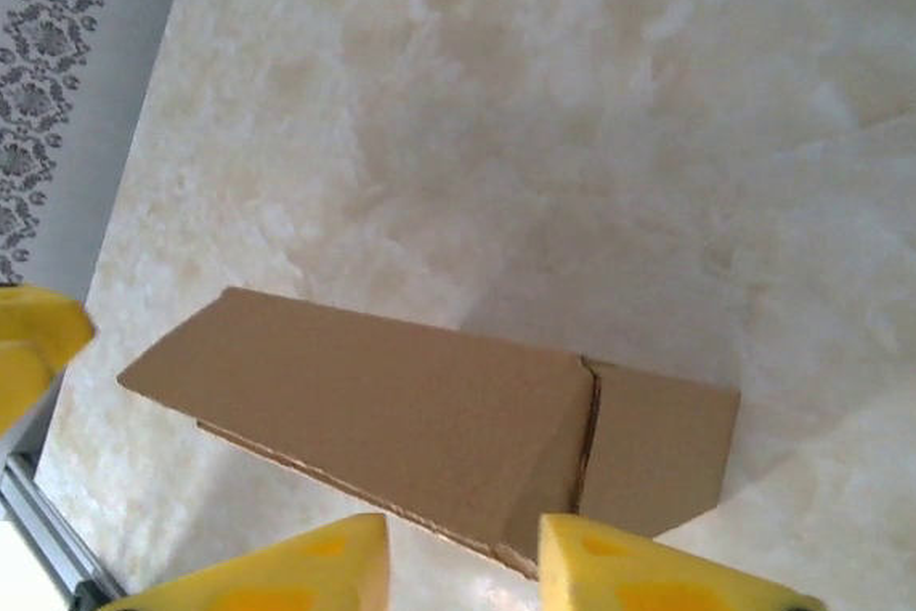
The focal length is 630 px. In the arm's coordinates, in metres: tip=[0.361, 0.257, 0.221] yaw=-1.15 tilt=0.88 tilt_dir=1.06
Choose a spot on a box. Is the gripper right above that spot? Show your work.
Box: pixel (469, 435)
Where the gripper would land: (757, 476)
Error right in the picture ≈ -0.028 m
Error up in the picture ≈ 0.017 m
Picture right, in the arm's axes = (cos(yaw), sin(yaw)) = (cos(-1.15), sin(-1.15)) = (0.408, -0.913)
Picture up, in the arm's axes = (-sin(yaw), cos(yaw)) = (0.913, 0.408)
Move = error right * picture right + error up * picture up = -0.028 * (0.408, -0.913) + 0.017 * (0.913, 0.408) = (0.004, 0.033) m
Goal = tip + move = (0.361, 0.257) + (0.004, 0.033) = (0.365, 0.290) m
Distance to move = sqrt(0.004^2 + 0.033^2) = 0.033 m
Lined up (within 0.02 m)? 0.033 >= 0.02, so no
